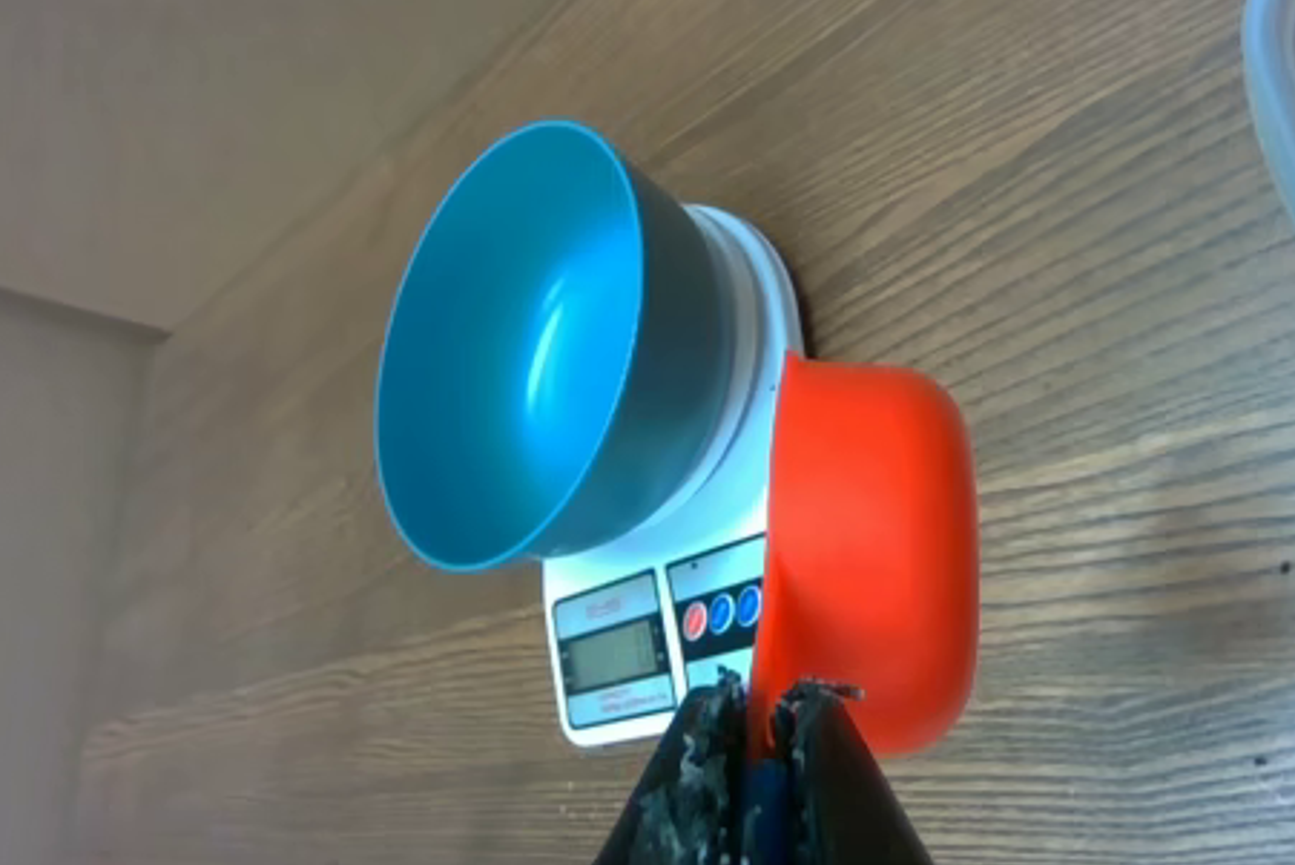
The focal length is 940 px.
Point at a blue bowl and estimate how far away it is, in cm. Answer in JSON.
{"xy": [552, 375], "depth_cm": 41.6}
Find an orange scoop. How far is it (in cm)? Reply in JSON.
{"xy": [871, 504], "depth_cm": 12.6}
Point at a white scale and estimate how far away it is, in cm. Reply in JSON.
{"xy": [656, 599], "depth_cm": 37.5}
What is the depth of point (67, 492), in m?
0.888
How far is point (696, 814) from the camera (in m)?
0.066
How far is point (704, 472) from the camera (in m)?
0.355
